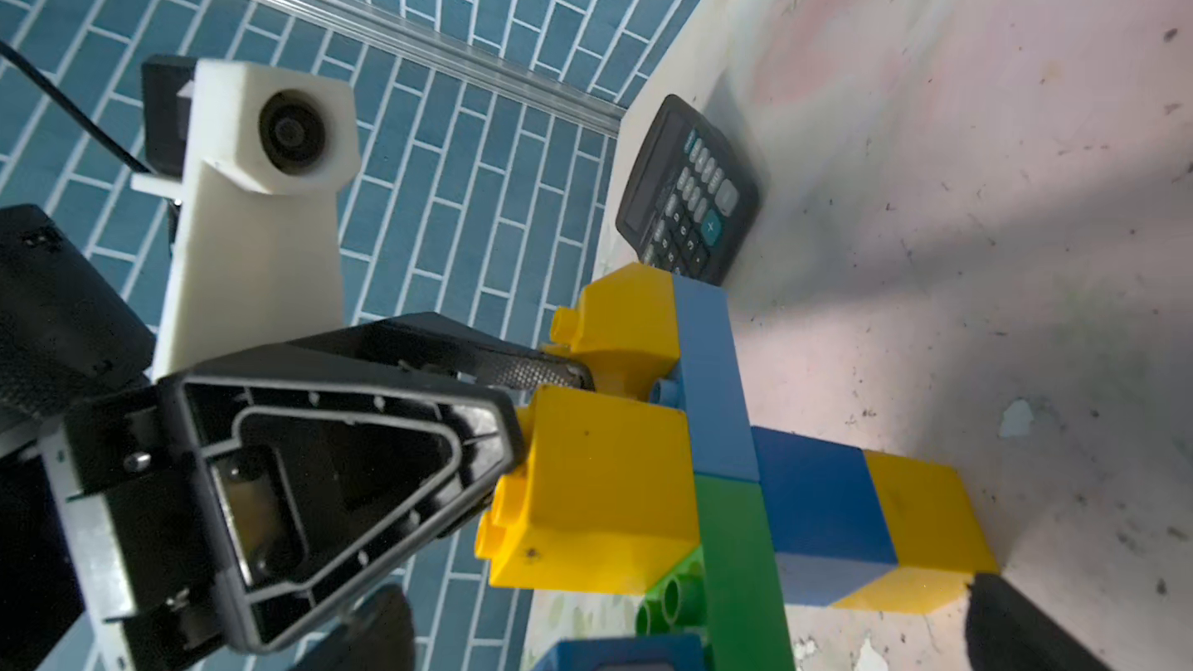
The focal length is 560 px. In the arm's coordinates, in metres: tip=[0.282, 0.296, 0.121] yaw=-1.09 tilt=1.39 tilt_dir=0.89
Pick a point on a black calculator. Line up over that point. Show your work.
Black calculator: pixel (685, 197)
Where the gripper would land: (1109, 648)
Offset right in the picture ≈ -0.158 m
Offset up in the picture ≈ 0.274 m
Picture right, in the arm's axes = (cos(yaw), sin(yaw)) = (cos(-1.09), sin(-1.09)) = (0.462, -0.887)
Picture up, in the arm's axes = (-sin(yaw), cos(yaw)) = (0.887, 0.462)
Move = offset right × picture right + offset up × picture up = -0.158 × (0.462, -0.887) + 0.274 × (0.887, 0.462) = (0.170, 0.267) m
Target = tip + move = (0.282, 0.296) + (0.170, 0.267) = (0.452, 0.563) m
Distance to move = √(0.170² + 0.267²) = 0.317 m
Lined up before the move (within 0.02 m)? 0.317 ≥ 0.02, so no
